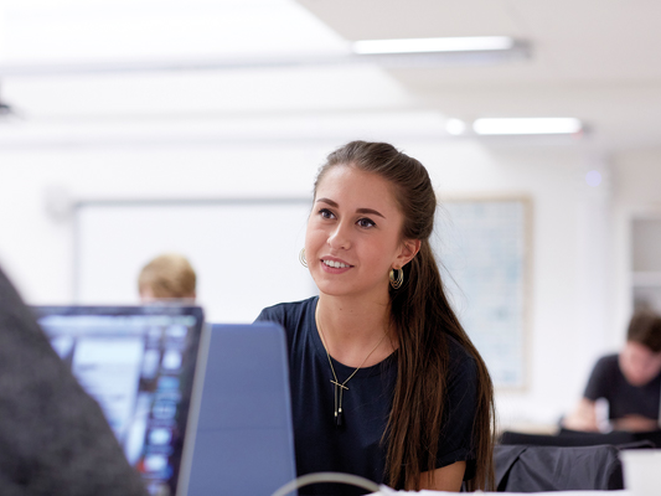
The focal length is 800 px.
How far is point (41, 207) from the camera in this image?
23.0ft

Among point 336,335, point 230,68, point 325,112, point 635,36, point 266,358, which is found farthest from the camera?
point 325,112

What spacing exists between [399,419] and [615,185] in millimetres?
5056

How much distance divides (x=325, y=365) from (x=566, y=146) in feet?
15.9

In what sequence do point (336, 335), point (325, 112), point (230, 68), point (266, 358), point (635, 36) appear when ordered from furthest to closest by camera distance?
point (325, 112), point (230, 68), point (635, 36), point (336, 335), point (266, 358)

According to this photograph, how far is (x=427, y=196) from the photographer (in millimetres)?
1887

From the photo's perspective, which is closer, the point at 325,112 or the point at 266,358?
the point at 266,358

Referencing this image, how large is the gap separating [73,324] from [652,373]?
423cm

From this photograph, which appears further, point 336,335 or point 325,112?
point 325,112

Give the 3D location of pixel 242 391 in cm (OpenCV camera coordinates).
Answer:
(-13, 21, 119)

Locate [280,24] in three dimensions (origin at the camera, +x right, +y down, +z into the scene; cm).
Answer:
(-32, -143, 507)

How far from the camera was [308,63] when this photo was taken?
418cm

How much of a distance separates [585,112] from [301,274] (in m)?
2.70

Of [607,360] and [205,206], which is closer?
[607,360]

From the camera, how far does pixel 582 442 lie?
2300mm

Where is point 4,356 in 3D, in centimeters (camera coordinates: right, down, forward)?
(-14, 5, 35)

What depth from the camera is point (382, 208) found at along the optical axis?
174cm

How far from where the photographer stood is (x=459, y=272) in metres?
6.12

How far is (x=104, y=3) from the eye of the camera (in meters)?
5.43

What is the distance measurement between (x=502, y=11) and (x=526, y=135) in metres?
2.45

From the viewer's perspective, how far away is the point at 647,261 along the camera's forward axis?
610 cm

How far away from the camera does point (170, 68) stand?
14.4 feet

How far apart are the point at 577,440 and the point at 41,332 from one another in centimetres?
217
